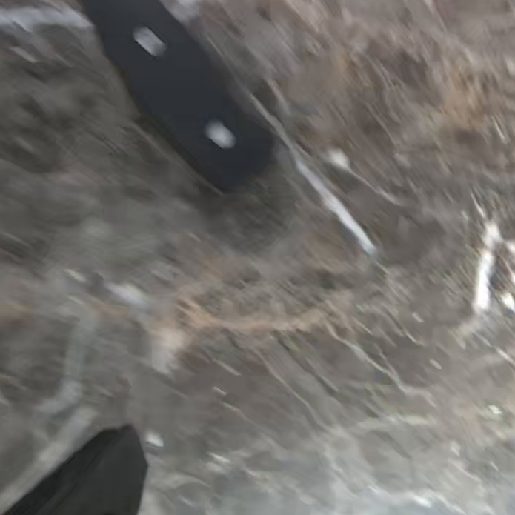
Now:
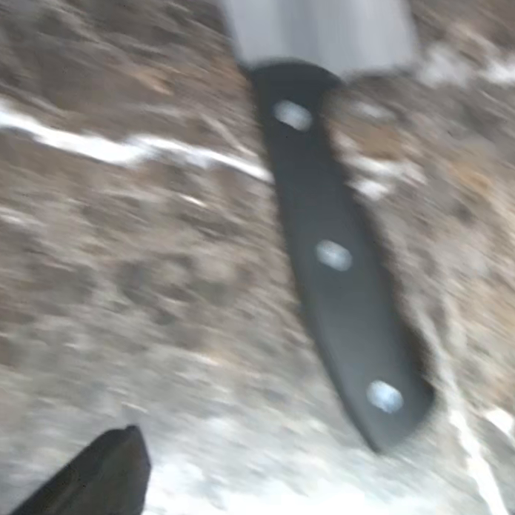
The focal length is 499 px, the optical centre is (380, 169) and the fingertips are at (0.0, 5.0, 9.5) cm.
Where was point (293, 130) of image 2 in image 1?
out of view
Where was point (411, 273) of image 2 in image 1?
[234, 68]
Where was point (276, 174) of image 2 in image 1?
[93, 18]
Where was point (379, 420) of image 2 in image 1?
[220, 163]
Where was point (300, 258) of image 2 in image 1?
[124, 65]
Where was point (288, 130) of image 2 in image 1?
out of view
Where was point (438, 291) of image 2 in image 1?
[259, 76]
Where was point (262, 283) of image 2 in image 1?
[105, 106]
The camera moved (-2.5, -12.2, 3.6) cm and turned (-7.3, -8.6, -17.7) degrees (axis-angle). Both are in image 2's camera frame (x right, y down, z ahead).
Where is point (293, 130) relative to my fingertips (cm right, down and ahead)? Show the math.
Same point in image 1: out of view, so can't triangulate
Depth by eye ≈ 17.1 cm
Right of the camera = (x − centre x) × depth / focal length = (293 − 380) × 17.1 / 499 = -3.0 cm
Down from the camera = (y − centre y) × depth / focal length = (130 − 169) × 17.1 / 499 = -1.3 cm
From the fingertips = (right, down, depth) − fingertips = (-3.0, -1.3, 17.1) − (0.0, 5.0, 9.5) = (-3.0, -6.3, 7.6) cm
Between the fingers? no
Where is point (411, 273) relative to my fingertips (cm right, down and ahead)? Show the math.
Same point in image 1: (234, 68)
Lens distortion: small
With the camera's turn undone = (234, 68) rotated by (7.3, 8.6, 17.7) degrees = (355, -25)
Shift in y = -25 − 273 = -298 px
Pixels from centre = -25 − 169 = -194 px
Depth = (focal length × move down − pixels from centre × move ahead) / shift = (499 × (-12.2) − (-194) × 3.6) / (-298) = (-6087.8 − (-698.4)) / (-298) = -5389.4 / (-298) = 18.1 cm
Right of the camera ≈ 1.1 cm
Down from the camera ≈ 3.6 cm
From the fingertips = (right, down, depth) − fingertips = (1.1, 3.6, 18.1) − (0.0, 5.0, 9.5) = (1.1, -1.4, 8.6) cm
Between the fingers? no
